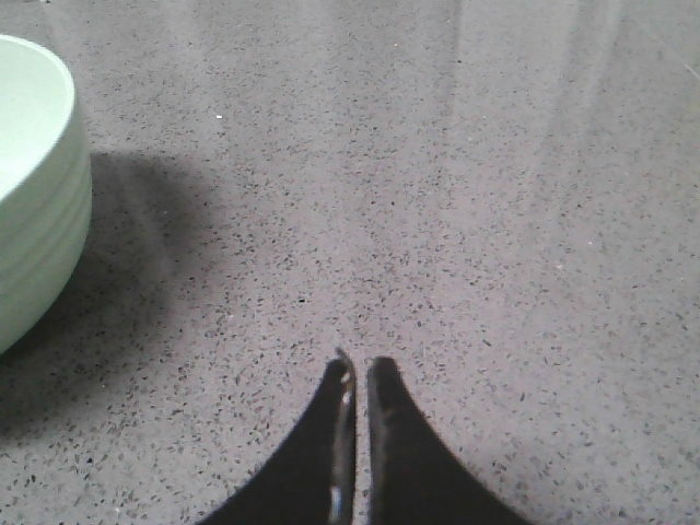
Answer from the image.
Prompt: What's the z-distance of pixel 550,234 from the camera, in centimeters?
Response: Depth: 29.1 centimeters.

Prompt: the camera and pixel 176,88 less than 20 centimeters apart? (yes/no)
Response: No

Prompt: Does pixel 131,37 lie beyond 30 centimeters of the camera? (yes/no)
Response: Yes

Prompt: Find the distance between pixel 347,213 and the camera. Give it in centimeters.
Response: Maybe 30.9 centimeters.

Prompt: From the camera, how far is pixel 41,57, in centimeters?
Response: 24.8 centimeters from the camera.

